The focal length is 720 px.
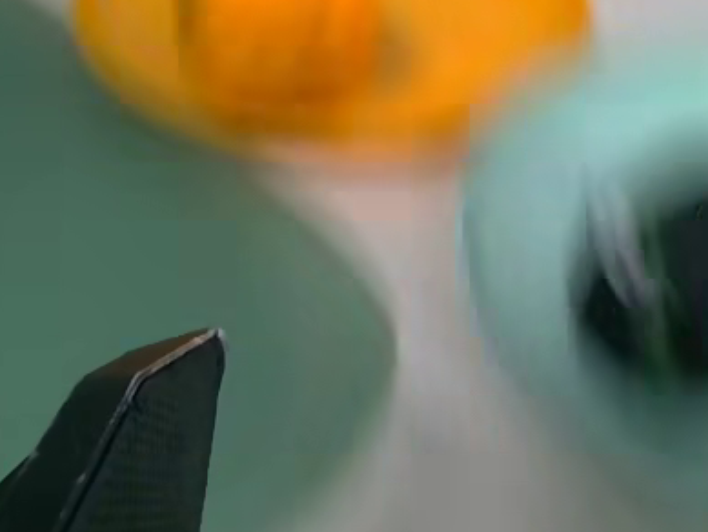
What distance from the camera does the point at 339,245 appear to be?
213 millimetres

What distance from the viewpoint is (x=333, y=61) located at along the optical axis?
0.26 metres

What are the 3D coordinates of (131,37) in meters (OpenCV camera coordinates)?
(-0.082, -0.084, 0.276)

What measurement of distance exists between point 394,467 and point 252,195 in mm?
101

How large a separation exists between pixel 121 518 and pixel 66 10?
28.2cm

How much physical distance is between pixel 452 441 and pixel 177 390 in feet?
0.34

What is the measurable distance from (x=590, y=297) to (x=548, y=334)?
0.060ft

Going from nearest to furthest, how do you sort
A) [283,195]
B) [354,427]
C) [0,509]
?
[0,509] < [354,427] < [283,195]

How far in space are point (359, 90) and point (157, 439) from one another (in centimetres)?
19.8

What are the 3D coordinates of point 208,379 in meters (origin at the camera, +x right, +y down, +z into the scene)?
(-0.019, 0.015, 0.094)

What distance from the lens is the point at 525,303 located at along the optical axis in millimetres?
190

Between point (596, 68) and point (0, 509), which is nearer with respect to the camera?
point (0, 509)

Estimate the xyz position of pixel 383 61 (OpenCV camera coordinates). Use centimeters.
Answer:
(1.1, -7.5, 26.9)

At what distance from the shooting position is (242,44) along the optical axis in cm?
26.5

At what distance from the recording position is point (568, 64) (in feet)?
0.86

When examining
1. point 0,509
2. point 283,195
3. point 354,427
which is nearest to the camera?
point 0,509

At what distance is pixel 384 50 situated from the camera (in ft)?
0.90

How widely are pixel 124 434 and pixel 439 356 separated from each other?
12.6 cm

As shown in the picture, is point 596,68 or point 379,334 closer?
point 379,334

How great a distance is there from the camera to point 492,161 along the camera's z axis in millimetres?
226

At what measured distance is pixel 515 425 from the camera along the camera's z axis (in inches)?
6.75

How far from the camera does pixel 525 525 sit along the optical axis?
0.15m
